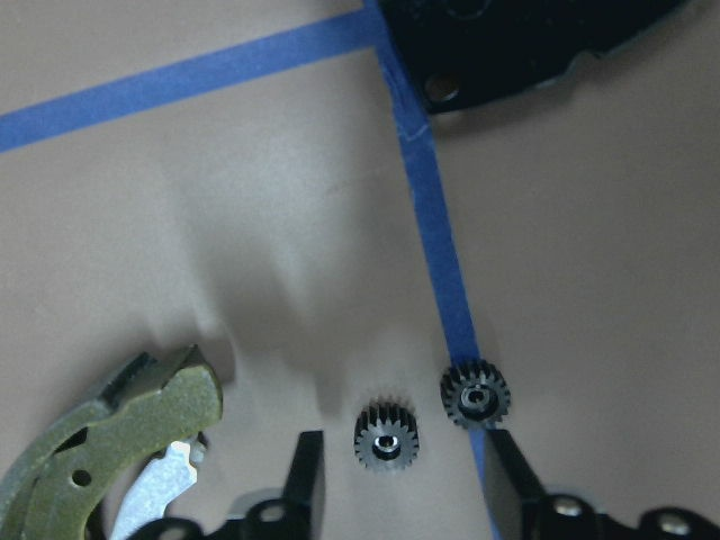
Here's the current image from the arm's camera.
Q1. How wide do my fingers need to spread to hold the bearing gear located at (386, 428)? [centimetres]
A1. 2.1

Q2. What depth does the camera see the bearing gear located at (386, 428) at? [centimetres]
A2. 17.3

